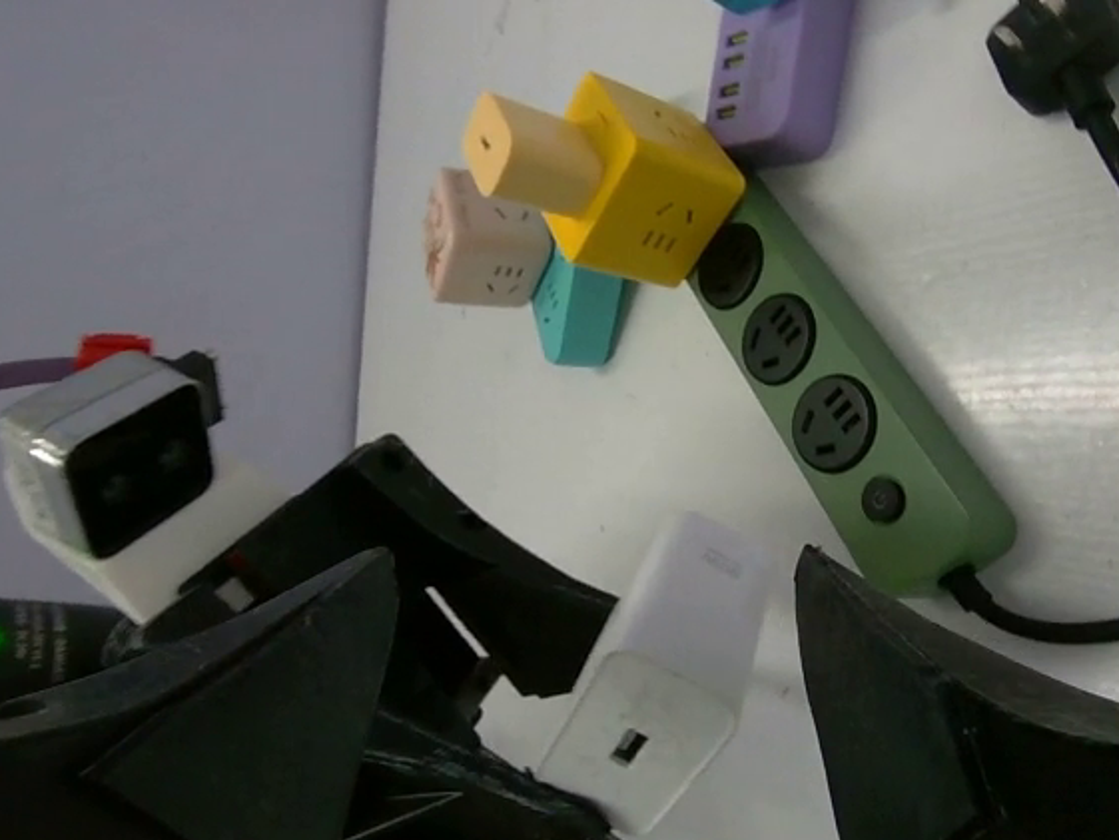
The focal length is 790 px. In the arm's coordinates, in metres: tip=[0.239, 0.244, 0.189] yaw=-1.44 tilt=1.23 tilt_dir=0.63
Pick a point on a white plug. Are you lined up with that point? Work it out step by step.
White plug: at (659, 693)
Going straight down, the gripper lands at: (1053, 565)
Gap right in the image ~ -0.005 m
Gap up in the image ~ -0.026 m
Image right, in the arm's axes = (cos(yaw), sin(yaw)) = (cos(-1.44), sin(-1.44)) = (0.130, -0.991)
Image up, in the arm's axes = (-sin(yaw), cos(yaw)) = (0.991, 0.130)
Move = gap right * image right + gap up * image up = -0.005 * (0.130, -0.991) + (-0.026) * (0.991, 0.130) = (-0.026, 0.002) m
Goal = tip + move = (0.239, 0.244) + (-0.026, 0.002) = (0.213, 0.246) m
Distance to move = sqrt((-0.026)**2 + 0.002**2) = 0.026 m
Lined up (within 0.02 m)? 0.026 >= 0.02, so no
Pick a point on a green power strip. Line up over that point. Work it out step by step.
Green power strip: at (916, 513)
Going straight down, the gripper lands at: (1053, 565)
Gap right in the image ~ -0.030 m
Gap up in the image ~ 0.017 m
Image right, in the arm's axes = (cos(yaw), sin(yaw)) = (cos(-1.44), sin(-1.44)) = (0.130, -0.991)
Image up, in the arm's axes = (-sin(yaw), cos(yaw)) = (0.991, 0.130)
Move = gap right * image right + gap up * image up = -0.030 * (0.130, -0.991) + 0.017 * (0.991, 0.130) = (0.013, 0.032) m
Goal = tip + move = (0.239, 0.244) + (0.013, 0.032) = (0.252, 0.276) m
Distance to move = sqrt(0.013**2 + 0.032**2) = 0.035 m
Already lined up (within 0.02 m)? 0.035 >= 0.02, so no
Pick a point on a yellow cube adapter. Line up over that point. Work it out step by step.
Yellow cube adapter: at (633, 184)
Going straight down, the gripper lands at: (1053, 565)
Gap right in the image ~ -0.108 m
Gap up in the image ~ 0.145 m
Image right, in the arm's axes = (cos(yaw), sin(yaw)) = (cos(-1.44), sin(-1.44)) = (0.130, -0.991)
Image up, in the arm's axes = (-sin(yaw), cos(yaw)) = (0.991, 0.130)
Move = gap right * image right + gap up * image up = -0.108 * (0.130, -0.991) + 0.145 * (0.991, 0.130) = (0.130, 0.126) m
Goal = tip + move = (0.239, 0.244) + (0.130, 0.126) = (0.369, 0.370) m
Distance to move = sqrt(0.130**2 + 0.126**2) = 0.181 m
Already lined up (within 0.02 m)? 0.181 >= 0.02, so no
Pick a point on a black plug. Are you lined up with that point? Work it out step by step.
Black plug: at (1046, 40)
Going straight down, the gripper lands at: (1053, 565)
Gap right in the image ~ 0.019 m
Gap up in the image ~ 0.161 m
Image right, in the arm's axes = (cos(yaw), sin(yaw)) = (cos(-1.44), sin(-1.44)) = (0.130, -0.991)
Image up, in the arm's axes = (-sin(yaw), cos(yaw)) = (0.991, 0.130)
Move = gap right * image right + gap up * image up = 0.019 * (0.130, -0.991) + 0.161 * (0.991, 0.130) = (0.162, 0.002) m
Goal = tip + move = (0.239, 0.244) + (0.162, 0.002) = (0.401, 0.246) m
Distance to move = sqrt(0.162**2 + 0.002**2) = 0.162 m
Lined up (within 0.02 m)? 0.162 >= 0.02, so no
